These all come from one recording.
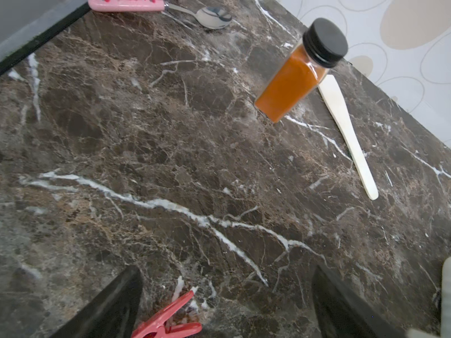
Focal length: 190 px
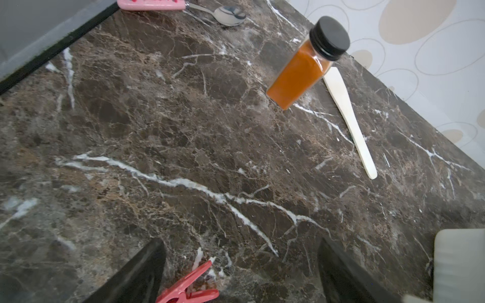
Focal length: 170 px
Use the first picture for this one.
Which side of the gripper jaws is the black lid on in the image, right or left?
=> Right.
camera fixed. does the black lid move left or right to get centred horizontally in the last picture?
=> Left.
